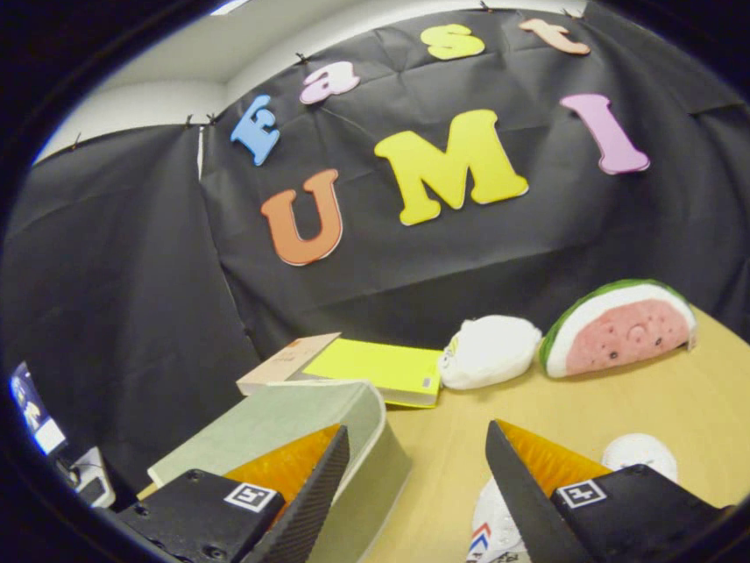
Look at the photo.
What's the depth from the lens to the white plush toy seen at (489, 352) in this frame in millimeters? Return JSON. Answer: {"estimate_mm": 444}
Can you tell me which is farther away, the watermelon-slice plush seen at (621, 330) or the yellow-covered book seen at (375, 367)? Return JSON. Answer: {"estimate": "yellow-covered book"}
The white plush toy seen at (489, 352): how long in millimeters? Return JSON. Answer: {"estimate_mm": 186}
